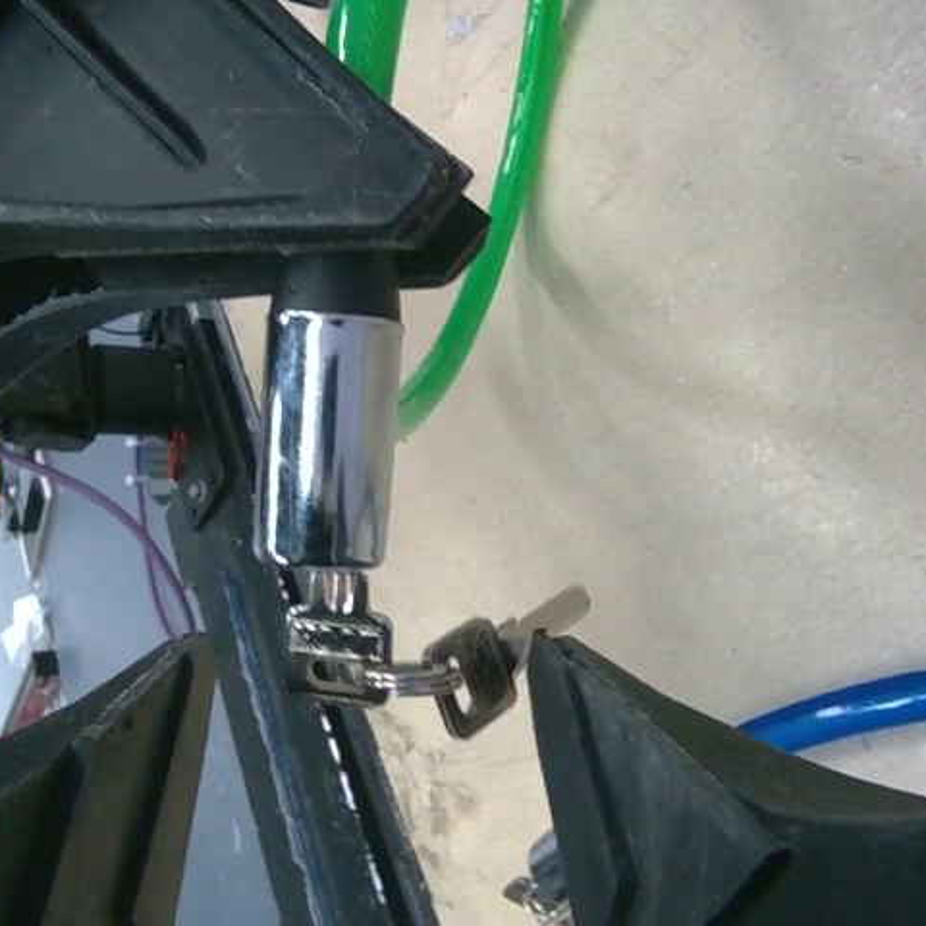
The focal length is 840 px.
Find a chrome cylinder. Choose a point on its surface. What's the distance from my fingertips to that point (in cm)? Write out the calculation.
Where the fingertips would meet: at (373, 623), depth ≈ 14.8 cm
Chrome cylinder: at (330, 352), depth ≈ 12.4 cm
Forward = object depth - fingertip depth = 12.4 - 14.8 = -2.4 cm
Right of the fingertips ≈ -0.6 cm
Down from the fingertips ≈ -4.4 cm
Distance = √(forward² + right² + down²) = √((-2.4)² + (-0.6)² + (-4.4)²) = 5.0 cm
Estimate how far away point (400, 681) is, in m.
0.138
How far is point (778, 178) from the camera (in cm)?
23.7
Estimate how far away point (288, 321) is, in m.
0.127
